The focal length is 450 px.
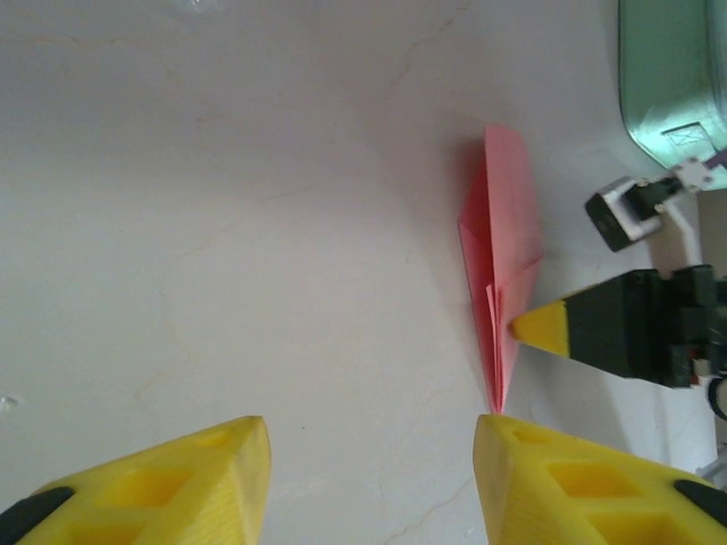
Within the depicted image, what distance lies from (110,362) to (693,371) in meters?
0.286

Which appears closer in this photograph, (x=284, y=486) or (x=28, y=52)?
(x=28, y=52)

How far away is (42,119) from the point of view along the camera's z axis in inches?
6.37

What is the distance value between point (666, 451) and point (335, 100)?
1.677 feet

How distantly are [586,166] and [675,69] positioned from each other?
0.478ft

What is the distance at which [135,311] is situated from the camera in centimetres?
17.6

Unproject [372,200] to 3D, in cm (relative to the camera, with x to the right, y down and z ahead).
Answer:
(0.4, -4.1, 25.4)

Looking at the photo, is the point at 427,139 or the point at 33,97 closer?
the point at 33,97

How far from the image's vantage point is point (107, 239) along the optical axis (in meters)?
0.172

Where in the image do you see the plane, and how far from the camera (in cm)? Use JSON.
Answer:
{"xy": [504, 227], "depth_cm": 32.3}

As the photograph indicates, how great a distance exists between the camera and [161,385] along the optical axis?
0.179 metres

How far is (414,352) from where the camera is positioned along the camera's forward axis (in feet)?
0.870

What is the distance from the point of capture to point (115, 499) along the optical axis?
6.4 cm

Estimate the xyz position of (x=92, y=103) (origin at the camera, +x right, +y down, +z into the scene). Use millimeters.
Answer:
(-106, -65, 172)

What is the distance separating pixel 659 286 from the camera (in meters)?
0.256

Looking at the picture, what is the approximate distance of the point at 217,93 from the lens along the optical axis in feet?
0.667

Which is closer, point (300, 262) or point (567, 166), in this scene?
point (300, 262)

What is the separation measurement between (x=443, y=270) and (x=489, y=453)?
0.683 ft
